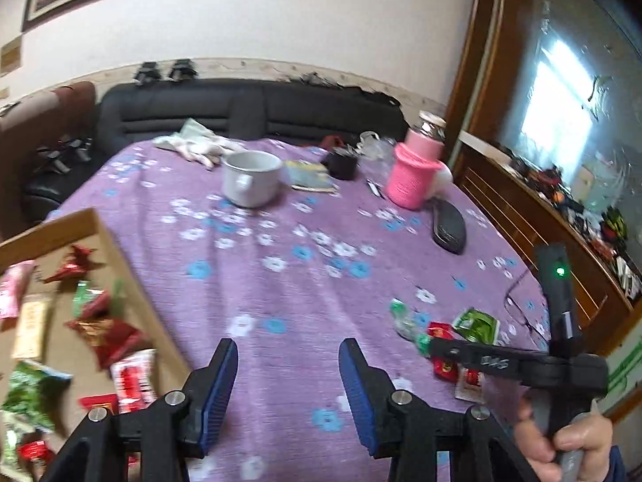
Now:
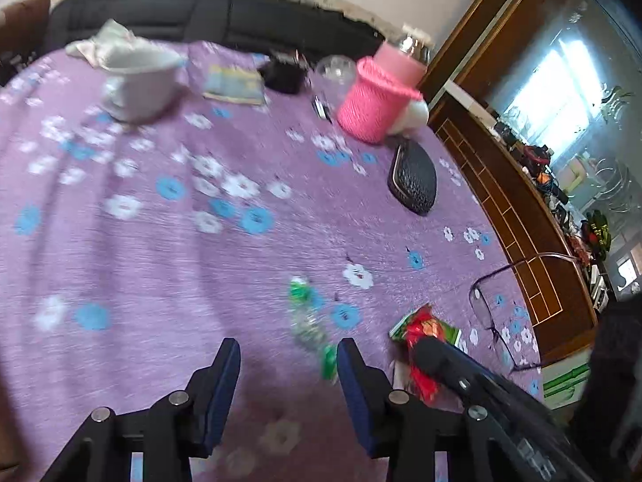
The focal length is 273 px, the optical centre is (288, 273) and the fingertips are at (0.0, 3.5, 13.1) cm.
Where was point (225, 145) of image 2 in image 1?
[326, 224]
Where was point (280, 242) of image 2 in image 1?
[377, 281]
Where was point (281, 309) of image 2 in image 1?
[387, 317]
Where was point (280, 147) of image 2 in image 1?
[358, 222]
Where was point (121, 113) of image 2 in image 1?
[245, 201]
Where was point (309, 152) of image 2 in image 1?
[377, 223]
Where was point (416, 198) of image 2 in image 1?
[454, 243]
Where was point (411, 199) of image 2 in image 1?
[450, 244]
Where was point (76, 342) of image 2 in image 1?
[267, 340]
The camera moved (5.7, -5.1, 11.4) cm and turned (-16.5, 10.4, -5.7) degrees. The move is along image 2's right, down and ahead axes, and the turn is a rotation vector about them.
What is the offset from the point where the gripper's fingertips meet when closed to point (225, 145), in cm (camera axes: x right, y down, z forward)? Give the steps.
Match in image 1: (326, 224)
Lens distortion: too large to triangulate
Estimated depth ≈ 23.0 cm
Right of the camera ≈ -5.9 cm
Down from the camera ≈ -11.9 cm
From the fingertips = (right, down, depth) − fingertips = (-5.9, -11.9, 23.0) − (0.0, 3.5, 13.1) = (-5.9, -15.4, 9.9) cm
Between the fingers? no
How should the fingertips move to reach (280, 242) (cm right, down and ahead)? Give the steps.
Match in image 1: (377, 281)
Lens distortion: too large to triangulate
Estimated depth ≈ 20.4 cm
Right of the camera = (x − centre x) × depth / focal length = (280 − 288) × 20.4 / 273 = -0.6 cm
Down from the camera = (y − centre y) × depth / focal length = (242 − 273) × 20.4 / 273 = -2.3 cm
From the fingertips = (right, down, depth) − fingertips = (-0.6, -2.3, 20.4) − (0.0, 3.5, 13.1) = (-0.6, -5.8, 7.3) cm
Between the fingers? no
